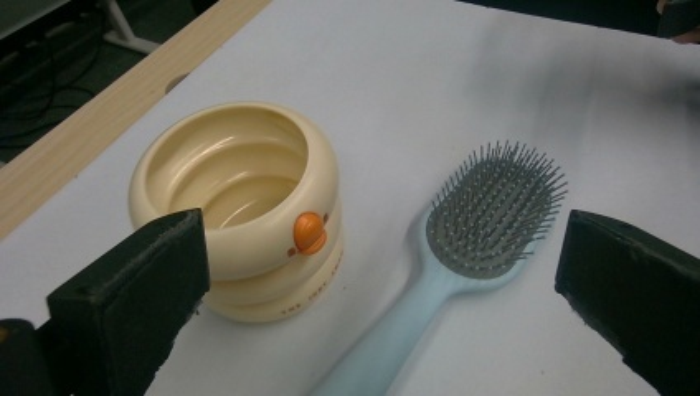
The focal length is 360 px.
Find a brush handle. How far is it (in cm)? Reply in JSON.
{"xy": [364, 373], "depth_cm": 20.2}
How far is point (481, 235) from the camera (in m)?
0.227
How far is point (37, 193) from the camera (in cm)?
31.3
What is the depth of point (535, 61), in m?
0.373
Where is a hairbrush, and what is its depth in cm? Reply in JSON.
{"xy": [489, 216], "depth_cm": 23.2}
